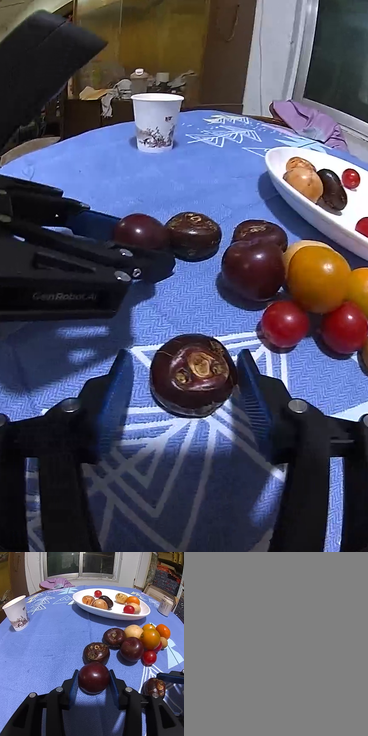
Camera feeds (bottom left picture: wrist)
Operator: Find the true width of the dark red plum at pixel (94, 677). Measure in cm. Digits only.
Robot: 3.7
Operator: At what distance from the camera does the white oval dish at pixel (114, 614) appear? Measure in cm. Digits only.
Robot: 18.2
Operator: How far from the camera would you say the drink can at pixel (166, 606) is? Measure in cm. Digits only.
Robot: 27.8
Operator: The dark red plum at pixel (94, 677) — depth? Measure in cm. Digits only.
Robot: 9.4
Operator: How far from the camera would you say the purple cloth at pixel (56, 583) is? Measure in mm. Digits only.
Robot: 763
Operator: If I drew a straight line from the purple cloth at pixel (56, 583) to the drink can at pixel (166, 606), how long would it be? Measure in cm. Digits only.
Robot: 104.6
